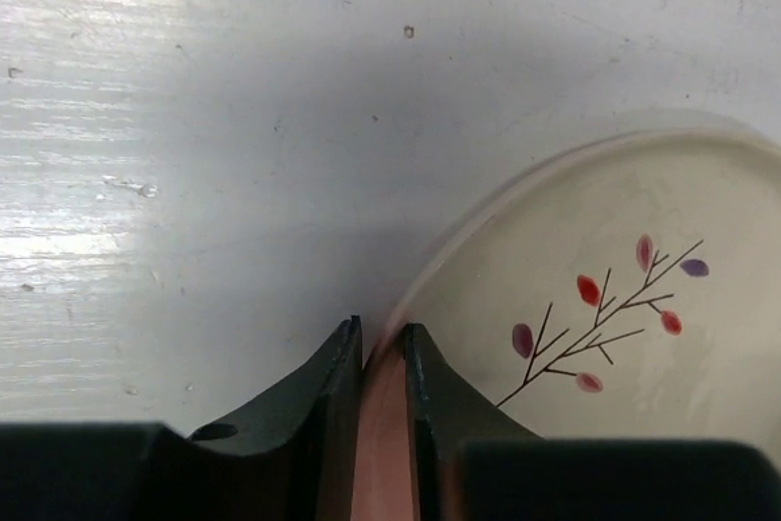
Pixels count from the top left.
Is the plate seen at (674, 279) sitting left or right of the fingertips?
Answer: With respect to the fingers, the plate seen at (674, 279) is located on the right.
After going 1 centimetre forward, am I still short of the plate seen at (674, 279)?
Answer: yes
